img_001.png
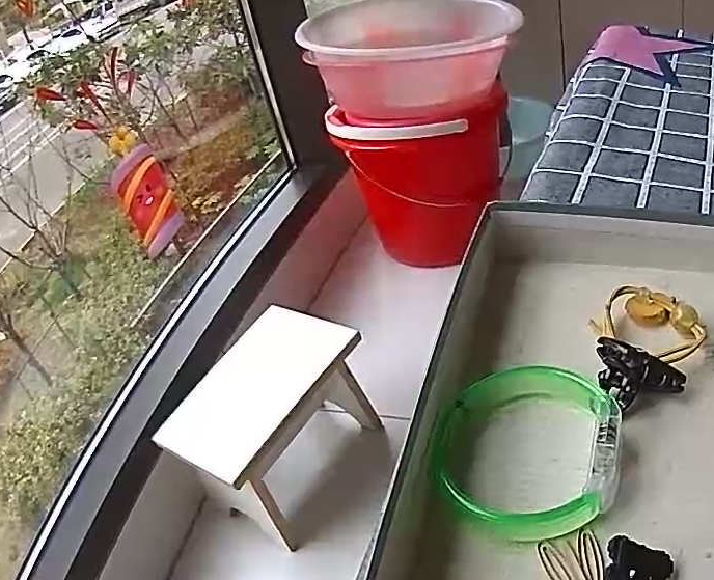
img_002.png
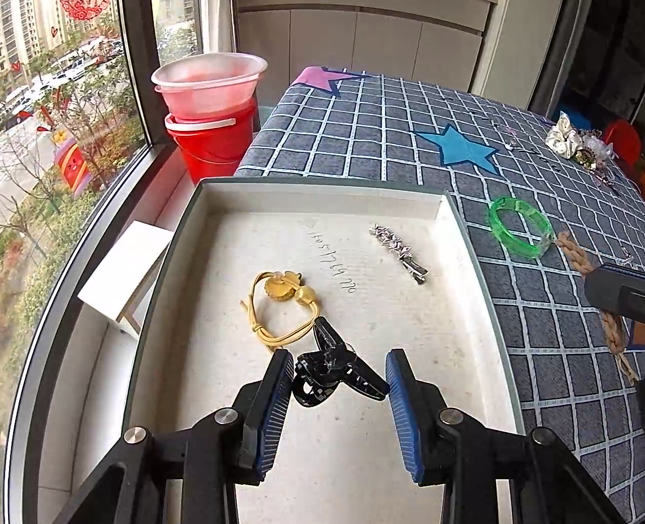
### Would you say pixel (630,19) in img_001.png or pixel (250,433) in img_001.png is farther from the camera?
pixel (630,19) in img_001.png

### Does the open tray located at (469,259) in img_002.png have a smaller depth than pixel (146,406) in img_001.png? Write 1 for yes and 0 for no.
1

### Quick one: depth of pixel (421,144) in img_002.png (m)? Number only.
0.36

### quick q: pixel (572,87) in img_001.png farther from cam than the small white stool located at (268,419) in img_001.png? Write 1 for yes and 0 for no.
0

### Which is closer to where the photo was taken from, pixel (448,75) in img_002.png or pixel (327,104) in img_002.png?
pixel (327,104) in img_002.png

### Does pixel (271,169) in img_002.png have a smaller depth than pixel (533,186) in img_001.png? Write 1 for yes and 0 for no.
1

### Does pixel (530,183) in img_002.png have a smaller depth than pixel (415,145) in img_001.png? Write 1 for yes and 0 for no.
1

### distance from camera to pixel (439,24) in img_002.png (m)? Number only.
1.00

